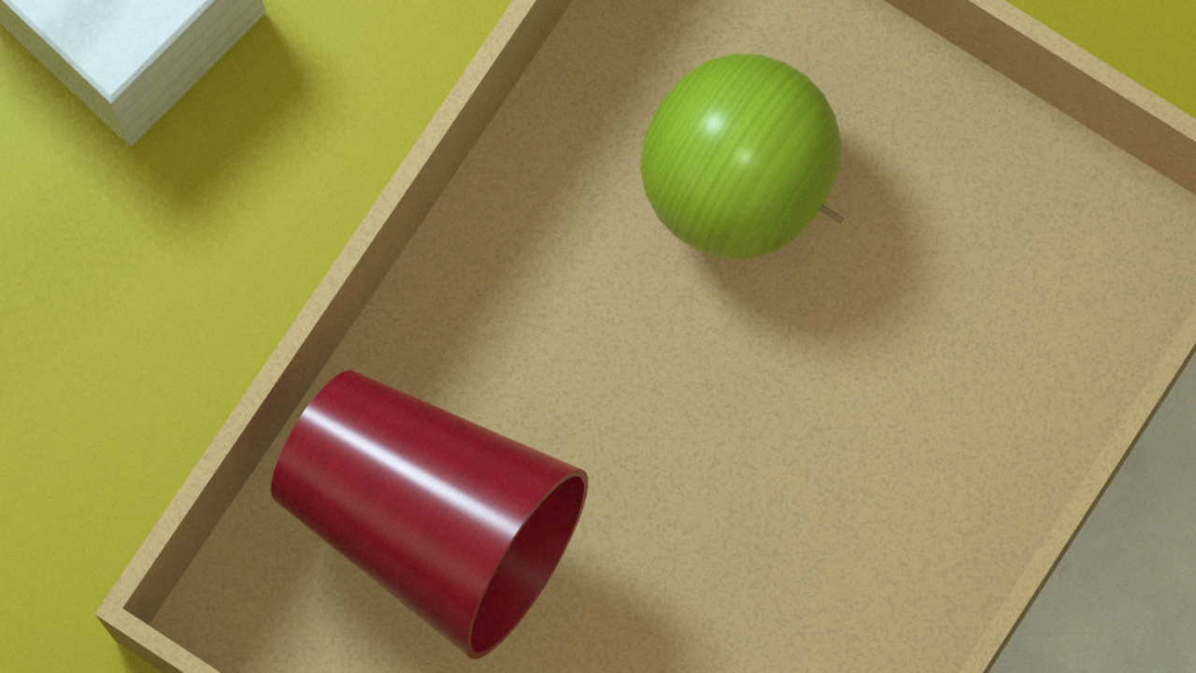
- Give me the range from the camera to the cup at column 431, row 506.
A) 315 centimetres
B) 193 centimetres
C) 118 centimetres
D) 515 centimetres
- B
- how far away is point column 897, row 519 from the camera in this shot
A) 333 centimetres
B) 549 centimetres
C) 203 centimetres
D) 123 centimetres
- C
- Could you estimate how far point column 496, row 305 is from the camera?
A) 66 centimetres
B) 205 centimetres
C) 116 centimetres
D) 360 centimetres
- B
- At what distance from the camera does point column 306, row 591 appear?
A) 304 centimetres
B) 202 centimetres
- B
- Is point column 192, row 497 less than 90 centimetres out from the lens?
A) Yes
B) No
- B
